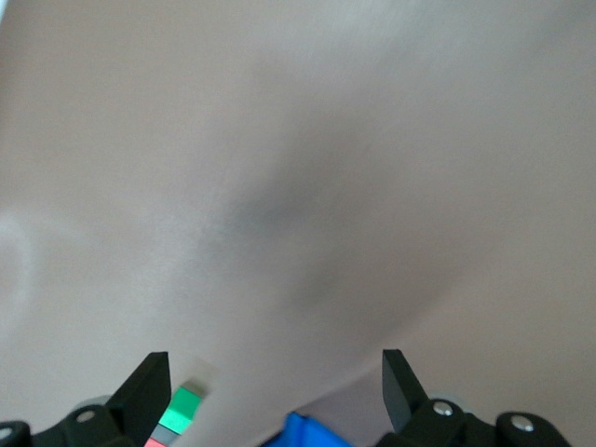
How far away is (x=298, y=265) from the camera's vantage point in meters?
0.384

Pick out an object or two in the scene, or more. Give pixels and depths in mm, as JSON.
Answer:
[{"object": "green cube", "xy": [183, 408], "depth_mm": 469}]

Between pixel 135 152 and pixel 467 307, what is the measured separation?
14.77 inches

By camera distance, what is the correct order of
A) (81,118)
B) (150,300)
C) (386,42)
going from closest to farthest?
(386,42)
(81,118)
(150,300)

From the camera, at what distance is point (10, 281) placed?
43.7cm

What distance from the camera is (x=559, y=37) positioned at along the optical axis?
10.69 inches

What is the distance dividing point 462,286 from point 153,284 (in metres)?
0.342

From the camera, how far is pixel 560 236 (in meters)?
0.337

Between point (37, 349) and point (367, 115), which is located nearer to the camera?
point (367, 115)

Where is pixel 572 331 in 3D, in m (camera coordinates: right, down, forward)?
(0.289, 0.114, 0.380)

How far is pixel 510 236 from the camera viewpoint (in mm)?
343

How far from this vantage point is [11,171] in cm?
37.2

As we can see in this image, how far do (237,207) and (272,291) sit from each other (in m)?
0.106

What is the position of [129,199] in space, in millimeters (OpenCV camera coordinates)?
(-177, -26, 372)

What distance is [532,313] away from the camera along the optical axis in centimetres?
37.6

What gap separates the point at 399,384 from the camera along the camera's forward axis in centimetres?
12.1

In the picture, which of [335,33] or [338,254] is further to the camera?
[338,254]

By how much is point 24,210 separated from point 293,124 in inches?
12.32
